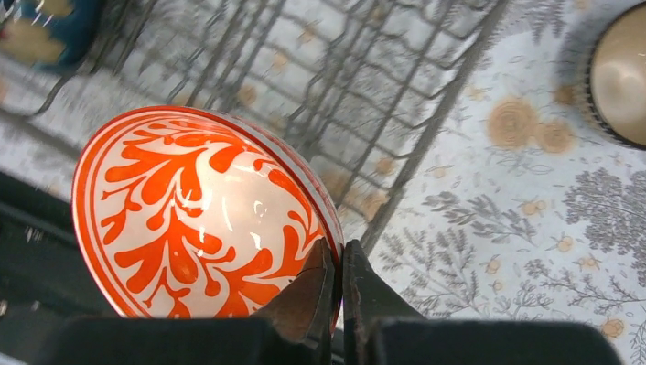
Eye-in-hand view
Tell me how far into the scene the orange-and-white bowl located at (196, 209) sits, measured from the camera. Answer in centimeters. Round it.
19 cm
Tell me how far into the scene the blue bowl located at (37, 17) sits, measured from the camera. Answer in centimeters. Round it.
27 cm
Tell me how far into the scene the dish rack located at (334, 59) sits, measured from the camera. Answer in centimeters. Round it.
35 cm
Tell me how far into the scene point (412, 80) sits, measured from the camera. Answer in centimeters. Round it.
35 cm
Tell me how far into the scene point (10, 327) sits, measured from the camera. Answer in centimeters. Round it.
37 cm
